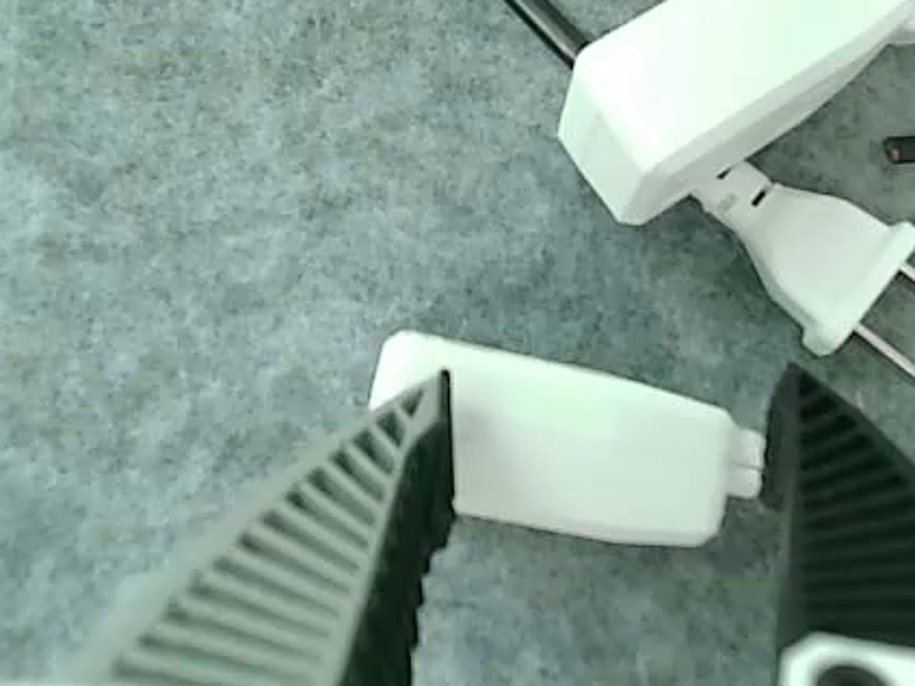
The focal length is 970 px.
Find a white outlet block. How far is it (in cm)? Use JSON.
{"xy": [569, 466], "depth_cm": 13.0}
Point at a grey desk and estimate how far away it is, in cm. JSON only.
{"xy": [128, 37], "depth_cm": 15.6}
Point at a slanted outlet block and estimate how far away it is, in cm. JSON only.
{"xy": [732, 70], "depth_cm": 13.5}
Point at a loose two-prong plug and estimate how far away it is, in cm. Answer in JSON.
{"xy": [840, 280], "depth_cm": 15.4}
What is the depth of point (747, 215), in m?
0.159
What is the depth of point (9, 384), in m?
0.147
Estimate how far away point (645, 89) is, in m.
0.133
